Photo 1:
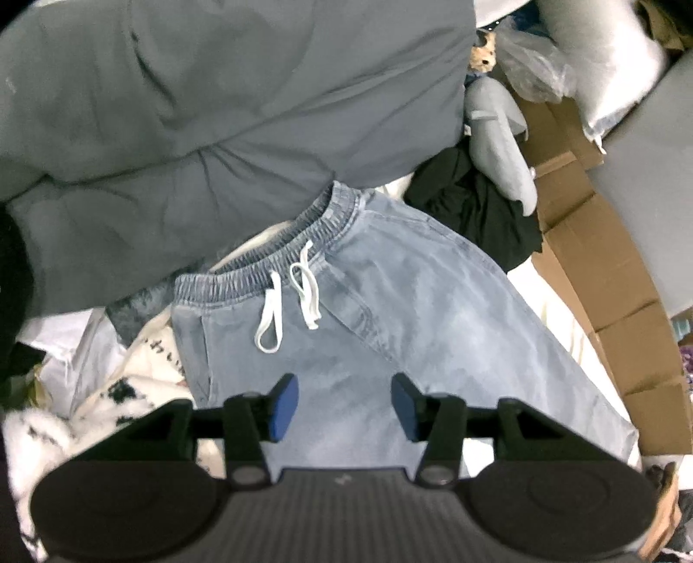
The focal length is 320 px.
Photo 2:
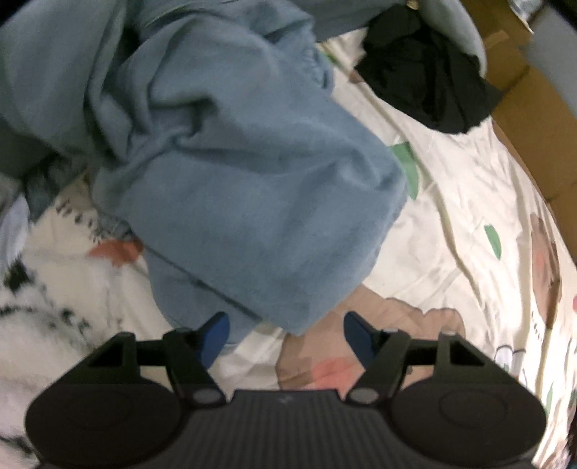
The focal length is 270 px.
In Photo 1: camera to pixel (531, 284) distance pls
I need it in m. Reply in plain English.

In camera coordinates, pixel (531, 284) has a depth of 0.584 meters.

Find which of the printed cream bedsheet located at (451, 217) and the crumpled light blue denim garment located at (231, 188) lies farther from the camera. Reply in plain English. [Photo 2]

When the printed cream bedsheet located at (451, 217) and the crumpled light blue denim garment located at (231, 188) are compared by camera distance, the farther is the printed cream bedsheet.

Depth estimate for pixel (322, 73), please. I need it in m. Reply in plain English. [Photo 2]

In camera coordinates, pixel (322, 73) has a depth of 0.253 meters.

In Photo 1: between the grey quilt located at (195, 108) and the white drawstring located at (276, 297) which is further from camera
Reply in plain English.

Measured from the camera, the farther of the grey quilt located at (195, 108) and the white drawstring located at (276, 297) is the white drawstring.

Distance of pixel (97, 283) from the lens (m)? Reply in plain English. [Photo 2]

The photo places pixel (97, 283) at a depth of 0.184 meters.

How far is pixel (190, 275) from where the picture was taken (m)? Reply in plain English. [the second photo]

The distance between the lens and pixel (190, 275) is 0.214 meters.

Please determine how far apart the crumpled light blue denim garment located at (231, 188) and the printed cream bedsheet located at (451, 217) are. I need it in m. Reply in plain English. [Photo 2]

The straight-line distance between the crumpled light blue denim garment located at (231, 188) and the printed cream bedsheet located at (451, 217) is 0.306 meters.

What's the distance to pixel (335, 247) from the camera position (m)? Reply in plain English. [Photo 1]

Pixel (335, 247) appears at a camera distance of 0.472 meters.

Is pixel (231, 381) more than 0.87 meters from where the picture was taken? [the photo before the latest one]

No.

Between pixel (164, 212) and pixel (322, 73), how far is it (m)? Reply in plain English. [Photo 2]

Measured point to point, pixel (322, 73) and pixel (164, 212) are 0.228 meters apart.

